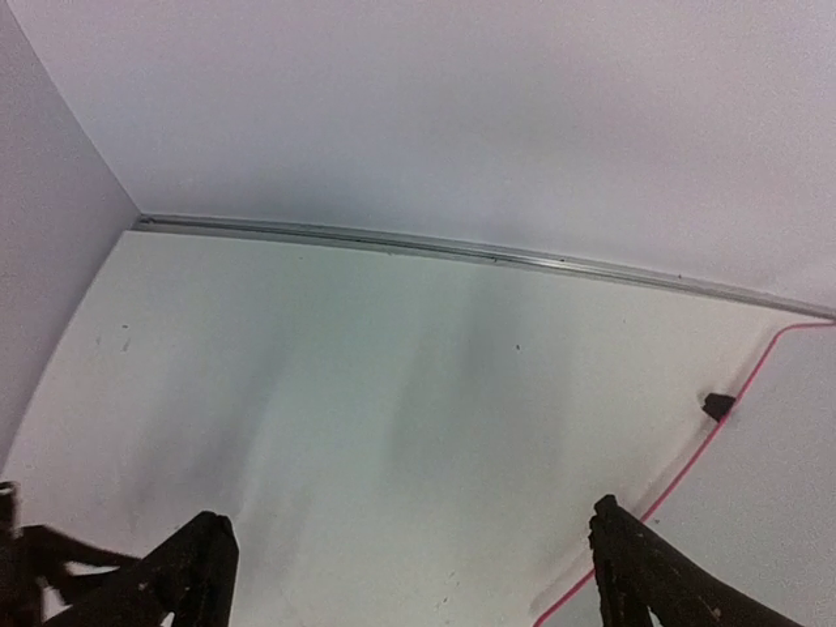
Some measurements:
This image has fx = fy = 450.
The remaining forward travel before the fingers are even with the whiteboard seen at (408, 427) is 27.0 cm.
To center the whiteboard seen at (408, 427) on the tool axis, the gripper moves 0.2 cm left and 19.9 cm down.
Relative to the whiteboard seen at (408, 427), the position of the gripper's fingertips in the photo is lower.
